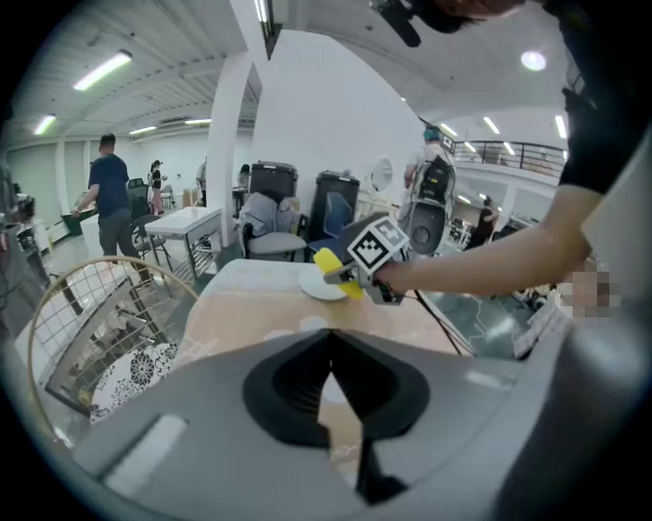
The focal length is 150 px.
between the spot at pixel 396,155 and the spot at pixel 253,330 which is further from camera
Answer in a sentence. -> That would be the spot at pixel 396,155.
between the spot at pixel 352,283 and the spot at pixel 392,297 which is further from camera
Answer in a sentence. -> That would be the spot at pixel 352,283.
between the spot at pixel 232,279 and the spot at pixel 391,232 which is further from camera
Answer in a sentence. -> That would be the spot at pixel 232,279.
